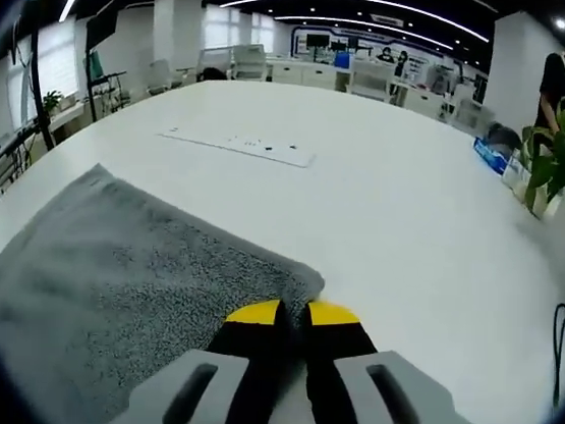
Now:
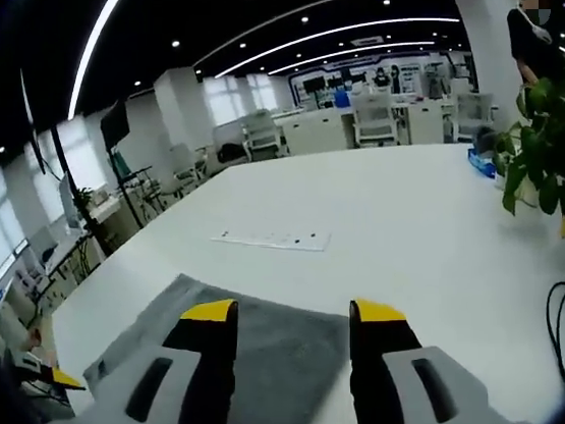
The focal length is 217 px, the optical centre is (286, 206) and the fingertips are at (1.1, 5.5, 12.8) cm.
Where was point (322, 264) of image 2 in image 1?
[300, 183]
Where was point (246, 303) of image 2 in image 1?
[159, 213]
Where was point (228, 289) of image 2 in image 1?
[144, 190]
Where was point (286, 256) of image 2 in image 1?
[248, 162]
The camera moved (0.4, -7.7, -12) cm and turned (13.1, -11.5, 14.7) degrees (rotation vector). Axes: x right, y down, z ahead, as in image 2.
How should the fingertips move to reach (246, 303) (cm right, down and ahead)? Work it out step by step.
Same point in image 1: (159, 213)
Lens distortion: too large to triangulate
Depth by eye ≈ 30.6 cm
Right of the camera ≈ -6.2 cm
Down from the camera ≈ 14.9 cm
From the fingertips = (right, down, depth) - fingertips = (-6.2, 14.9, 30.6) - (1.1, 5.5, 12.8) = (-7.3, 9.4, 17.8) cm
Between the fingers? no
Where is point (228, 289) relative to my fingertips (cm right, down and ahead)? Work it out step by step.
Same point in image 1: (144, 190)
Lens distortion: too large to triangulate
Depth by eye ≈ 34.4 cm
Right of the camera ≈ -10.1 cm
Down from the camera ≈ 14.3 cm
From the fingertips = (right, down, depth) - fingertips = (-10.1, 14.3, 34.4) - (1.1, 5.5, 12.8) = (-11.2, 8.8, 21.6) cm
Between the fingers? no
